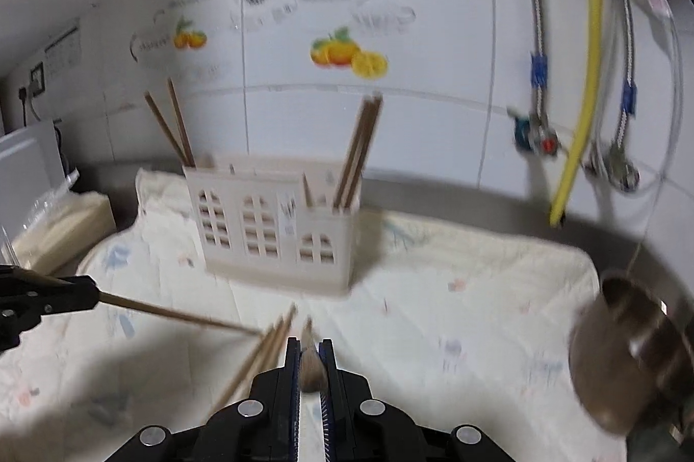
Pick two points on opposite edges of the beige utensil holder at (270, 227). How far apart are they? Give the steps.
True size: about 14.9 cm
Edges: (265, 284), (273, 158)
Size in the image = sqrt((273 - 265)^2 + (284 - 158)^2) = 126 px
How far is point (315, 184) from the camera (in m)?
0.347
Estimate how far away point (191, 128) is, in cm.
45.0
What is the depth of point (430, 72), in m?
0.304
